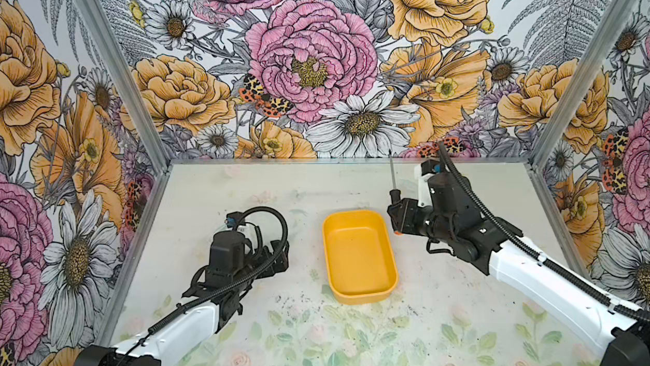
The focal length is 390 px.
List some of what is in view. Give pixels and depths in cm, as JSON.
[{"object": "yellow plastic bin", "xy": [359, 259], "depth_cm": 99.7}]
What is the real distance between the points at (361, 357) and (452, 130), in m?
0.712
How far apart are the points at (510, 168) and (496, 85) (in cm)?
29.6
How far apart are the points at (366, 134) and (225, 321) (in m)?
0.729
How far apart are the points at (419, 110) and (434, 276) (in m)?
0.475
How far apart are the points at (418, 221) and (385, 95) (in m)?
0.494
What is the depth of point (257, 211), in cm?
77.3
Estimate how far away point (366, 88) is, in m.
1.082
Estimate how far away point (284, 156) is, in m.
1.273
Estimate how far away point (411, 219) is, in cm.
74.5
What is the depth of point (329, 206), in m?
1.129
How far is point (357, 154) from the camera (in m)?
1.271
